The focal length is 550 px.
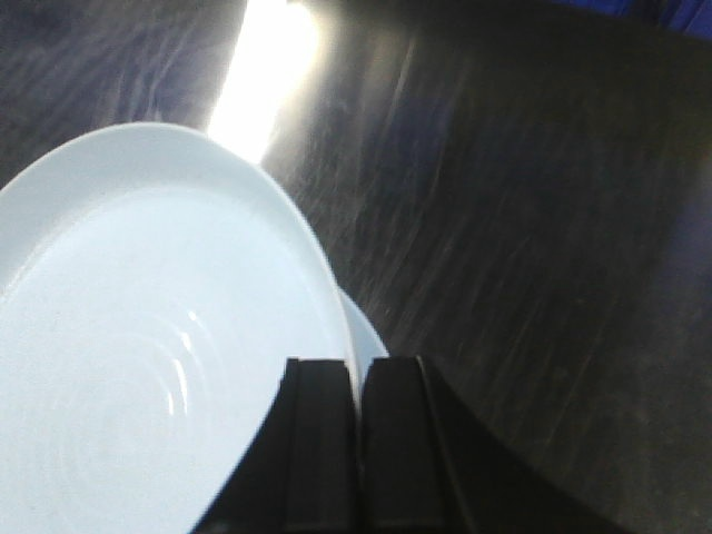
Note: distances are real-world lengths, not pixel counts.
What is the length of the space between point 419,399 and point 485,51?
0.234 m

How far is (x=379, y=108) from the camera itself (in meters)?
0.276

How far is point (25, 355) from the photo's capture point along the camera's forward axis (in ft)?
0.580

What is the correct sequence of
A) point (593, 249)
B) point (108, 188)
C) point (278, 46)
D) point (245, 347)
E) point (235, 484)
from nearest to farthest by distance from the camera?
point (235, 484) < point (245, 347) < point (108, 188) < point (593, 249) < point (278, 46)

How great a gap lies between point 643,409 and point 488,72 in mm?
170

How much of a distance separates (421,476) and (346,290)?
0.157 m

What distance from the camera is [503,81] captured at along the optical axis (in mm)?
276

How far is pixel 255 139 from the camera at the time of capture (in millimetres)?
276

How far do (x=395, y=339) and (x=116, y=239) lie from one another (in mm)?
112

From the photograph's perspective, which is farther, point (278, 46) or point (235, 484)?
point (278, 46)

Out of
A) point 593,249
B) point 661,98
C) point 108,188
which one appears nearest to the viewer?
point 108,188

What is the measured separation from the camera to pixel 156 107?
289mm

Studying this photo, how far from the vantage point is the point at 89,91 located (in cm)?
29.7

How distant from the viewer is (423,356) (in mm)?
221

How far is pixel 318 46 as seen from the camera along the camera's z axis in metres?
0.299

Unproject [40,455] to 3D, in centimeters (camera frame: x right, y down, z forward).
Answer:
(-9.3, 6.1, 16.6)

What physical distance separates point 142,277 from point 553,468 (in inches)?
6.05

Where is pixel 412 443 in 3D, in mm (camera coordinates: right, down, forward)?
(9, 31, 88)

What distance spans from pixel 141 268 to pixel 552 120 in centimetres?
19.5

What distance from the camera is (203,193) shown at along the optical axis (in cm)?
16.8

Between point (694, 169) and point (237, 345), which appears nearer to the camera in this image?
point (237, 345)

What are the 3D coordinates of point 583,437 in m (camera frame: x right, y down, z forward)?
(0.082, 0.068, 0.202)

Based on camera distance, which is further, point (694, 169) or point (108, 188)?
point (694, 169)
